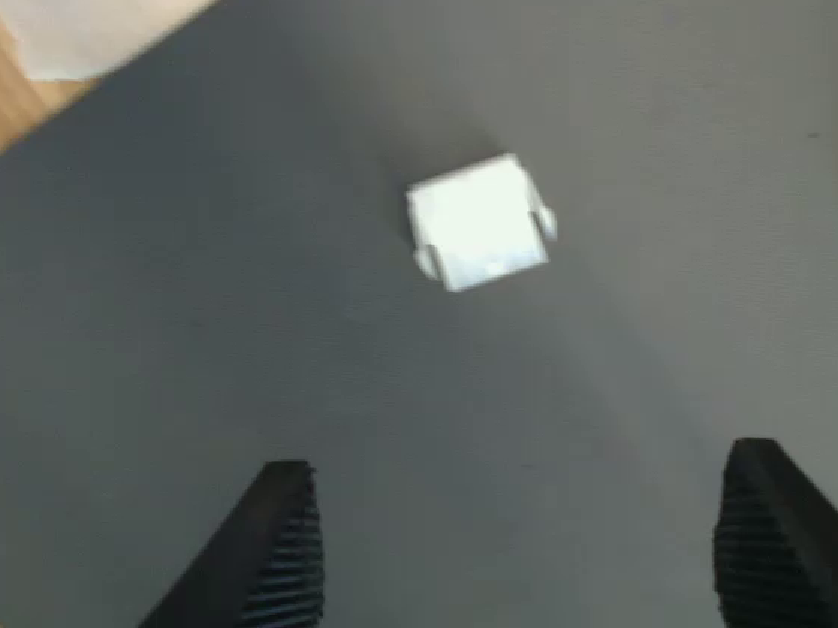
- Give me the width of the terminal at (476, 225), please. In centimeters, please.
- 3.1 cm
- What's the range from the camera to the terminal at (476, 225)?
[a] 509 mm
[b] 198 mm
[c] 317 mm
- [b]
